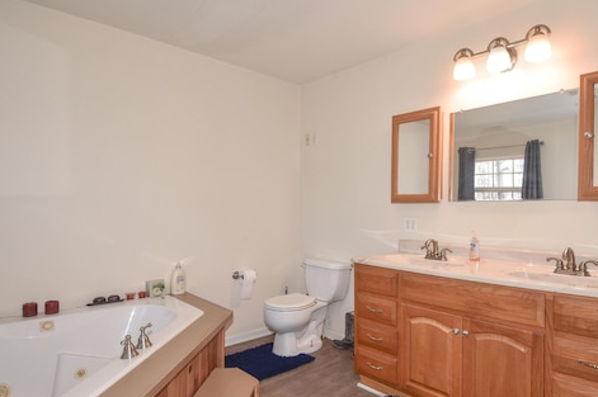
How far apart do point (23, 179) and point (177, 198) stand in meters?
0.90

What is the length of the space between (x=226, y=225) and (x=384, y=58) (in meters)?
1.83

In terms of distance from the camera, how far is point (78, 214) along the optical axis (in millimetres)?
2452

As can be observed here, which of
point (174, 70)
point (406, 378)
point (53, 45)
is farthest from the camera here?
point (174, 70)

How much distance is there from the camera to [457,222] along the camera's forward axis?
92.6 inches

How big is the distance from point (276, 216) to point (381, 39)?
1.71 metres

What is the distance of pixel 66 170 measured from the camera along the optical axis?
2423 millimetres

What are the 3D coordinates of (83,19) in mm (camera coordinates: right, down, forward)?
(-1340, -1112, 2530)

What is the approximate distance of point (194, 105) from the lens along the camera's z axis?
299 cm

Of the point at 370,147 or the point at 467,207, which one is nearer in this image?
the point at 467,207

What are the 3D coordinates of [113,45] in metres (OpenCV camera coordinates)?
(-1.21, -1.01, 2.64)

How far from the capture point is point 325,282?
3.02 meters

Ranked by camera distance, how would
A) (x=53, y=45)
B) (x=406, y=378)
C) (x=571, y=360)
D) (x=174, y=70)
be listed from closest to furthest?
(x=571, y=360) < (x=406, y=378) < (x=53, y=45) < (x=174, y=70)

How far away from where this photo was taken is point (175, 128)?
9.45 feet

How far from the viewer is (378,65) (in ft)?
9.60

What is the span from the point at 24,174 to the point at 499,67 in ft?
9.18

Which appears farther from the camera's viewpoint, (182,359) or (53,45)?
(53,45)

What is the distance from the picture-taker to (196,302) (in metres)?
2.48

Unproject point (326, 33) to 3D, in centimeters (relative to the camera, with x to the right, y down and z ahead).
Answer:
(20, -111, 257)

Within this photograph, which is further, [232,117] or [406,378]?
[232,117]

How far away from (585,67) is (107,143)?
2854 millimetres

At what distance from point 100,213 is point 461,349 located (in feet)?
7.69

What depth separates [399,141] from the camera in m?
2.74
